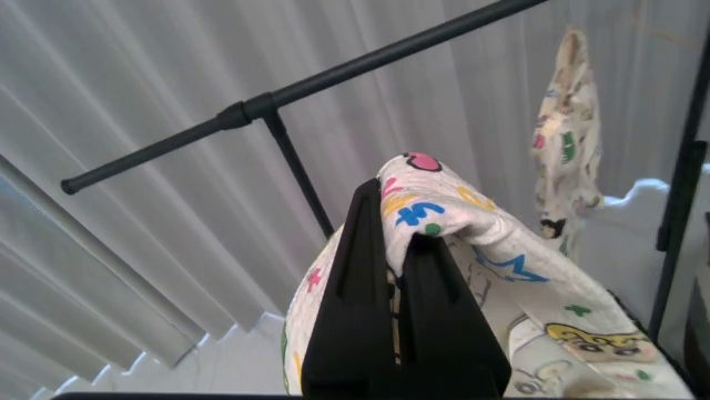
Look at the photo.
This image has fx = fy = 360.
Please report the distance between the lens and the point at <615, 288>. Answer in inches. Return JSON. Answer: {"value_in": 49.3}
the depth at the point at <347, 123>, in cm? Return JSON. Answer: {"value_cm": 123.8}
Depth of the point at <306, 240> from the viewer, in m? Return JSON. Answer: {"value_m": 1.540}
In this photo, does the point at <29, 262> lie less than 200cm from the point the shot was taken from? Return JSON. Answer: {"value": true}
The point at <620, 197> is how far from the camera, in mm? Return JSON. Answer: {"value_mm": 1510}
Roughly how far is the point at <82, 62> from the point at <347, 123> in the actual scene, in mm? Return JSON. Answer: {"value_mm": 794}
